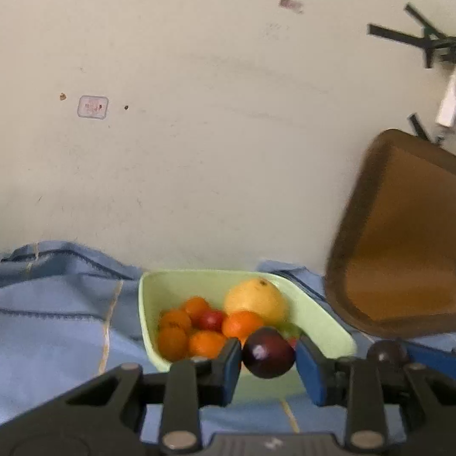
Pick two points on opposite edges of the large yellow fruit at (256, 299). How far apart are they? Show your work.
Physical size ≈ 6.2 cm
Edge pixels: (228, 292), (288, 307)
Size in the image = sqrt((288 - 228)^2 + (307 - 292)^2) = 62 px
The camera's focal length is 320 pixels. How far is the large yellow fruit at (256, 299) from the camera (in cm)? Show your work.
Depth = focal length * physical size / size in the image = 320 * 6.2 / 62 = 32.0 cm
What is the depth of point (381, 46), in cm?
34.5
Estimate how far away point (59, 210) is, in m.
0.302
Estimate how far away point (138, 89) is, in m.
0.277
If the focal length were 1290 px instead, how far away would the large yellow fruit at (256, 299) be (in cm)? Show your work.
Depth = focal length * physical size / size in the image = 1290 * 6.2 / 62 = 129.0 cm
